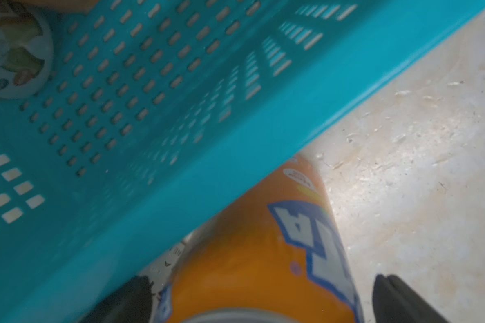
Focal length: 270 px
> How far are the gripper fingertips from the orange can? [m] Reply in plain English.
The distance from the fingertips to the orange can is 0.030 m.
